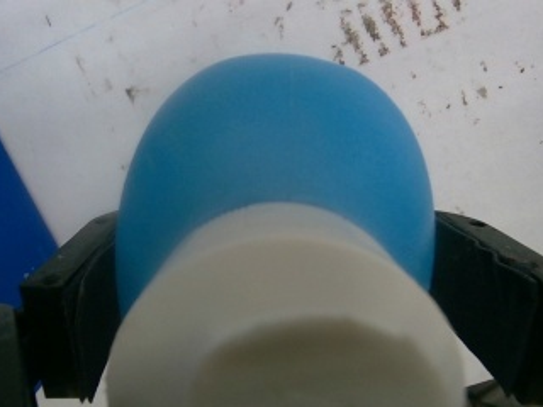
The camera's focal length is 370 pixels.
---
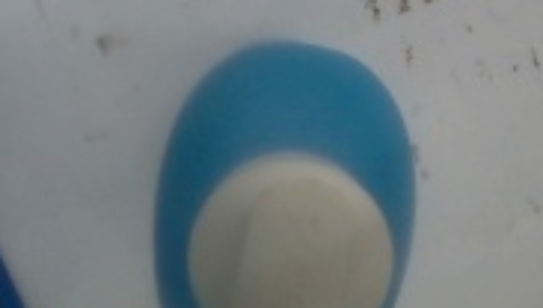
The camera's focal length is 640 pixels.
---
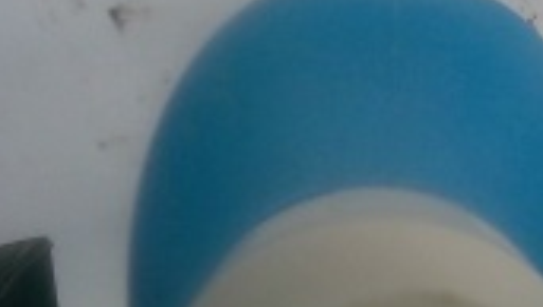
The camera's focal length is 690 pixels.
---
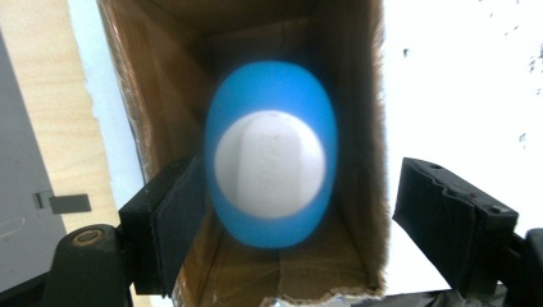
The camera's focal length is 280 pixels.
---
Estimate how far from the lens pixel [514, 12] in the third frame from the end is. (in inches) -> 11.1 in
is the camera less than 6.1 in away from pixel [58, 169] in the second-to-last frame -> no
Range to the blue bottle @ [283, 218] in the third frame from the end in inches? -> 3.8 in
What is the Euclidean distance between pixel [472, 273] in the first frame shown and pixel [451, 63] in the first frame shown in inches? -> 6.3 in
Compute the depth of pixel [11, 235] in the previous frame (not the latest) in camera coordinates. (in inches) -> 9.6 in
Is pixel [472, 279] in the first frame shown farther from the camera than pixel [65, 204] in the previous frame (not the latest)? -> no
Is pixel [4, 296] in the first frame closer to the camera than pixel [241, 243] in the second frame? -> no
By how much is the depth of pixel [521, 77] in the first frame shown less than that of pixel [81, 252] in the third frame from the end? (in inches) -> 3.2 in
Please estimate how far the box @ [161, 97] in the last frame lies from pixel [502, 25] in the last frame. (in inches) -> 11.8 in
